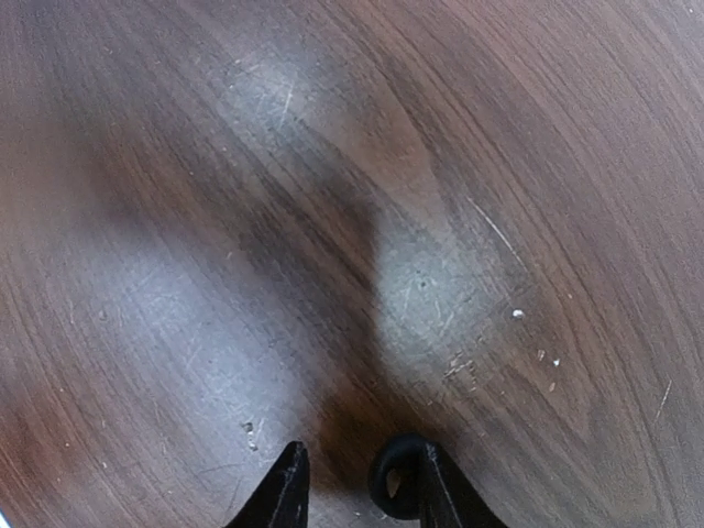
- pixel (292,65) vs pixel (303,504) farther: Pixel (292,65)
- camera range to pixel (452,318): 106 mm
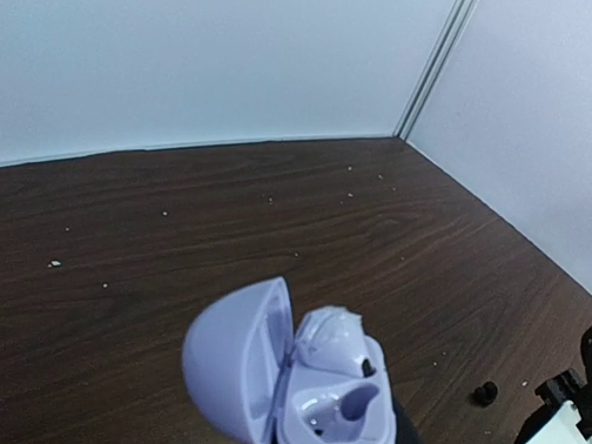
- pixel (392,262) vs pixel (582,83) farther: Pixel (582,83)
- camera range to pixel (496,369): 383 mm
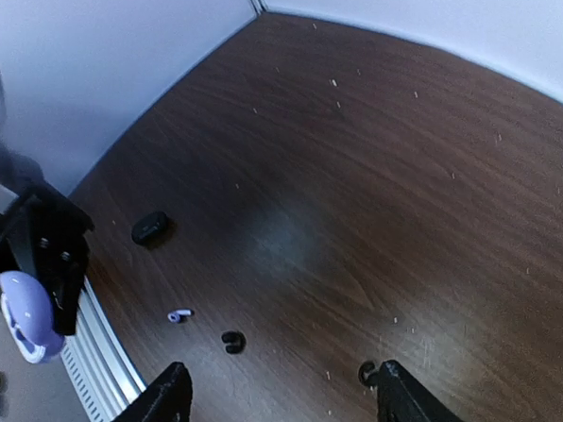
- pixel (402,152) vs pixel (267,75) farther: Pixel (267,75)
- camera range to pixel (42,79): 492 mm
